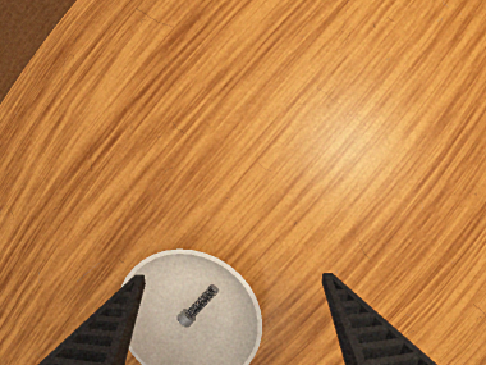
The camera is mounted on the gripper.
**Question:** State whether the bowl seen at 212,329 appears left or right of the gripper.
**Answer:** left

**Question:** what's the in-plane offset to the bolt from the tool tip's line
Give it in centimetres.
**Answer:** 2.6 centimeters to the left, then 8.1 centimeters down

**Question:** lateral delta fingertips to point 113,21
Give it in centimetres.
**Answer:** 9.9 centimeters to the left

